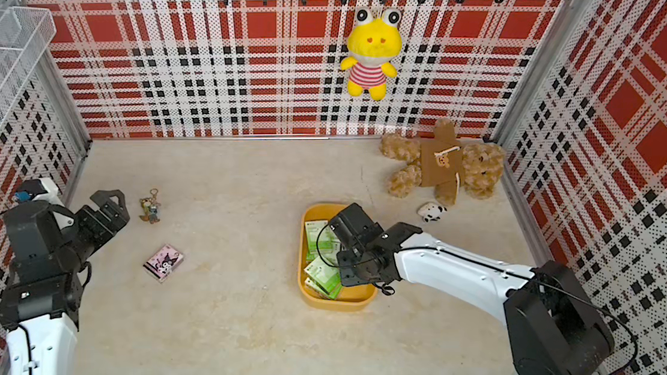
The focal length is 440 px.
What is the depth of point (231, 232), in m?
1.050
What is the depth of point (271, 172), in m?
1.172
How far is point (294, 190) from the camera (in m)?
1.133
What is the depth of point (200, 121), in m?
1.264
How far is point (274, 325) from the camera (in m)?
0.907
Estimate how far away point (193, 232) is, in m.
1.054
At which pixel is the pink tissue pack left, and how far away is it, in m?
(166, 259), 0.972 m
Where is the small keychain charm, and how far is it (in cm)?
(151, 212), 107.0 cm
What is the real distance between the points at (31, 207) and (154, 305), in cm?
42.7
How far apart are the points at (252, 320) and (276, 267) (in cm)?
13.1
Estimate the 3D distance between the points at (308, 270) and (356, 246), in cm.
21.4
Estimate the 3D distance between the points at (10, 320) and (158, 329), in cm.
43.2
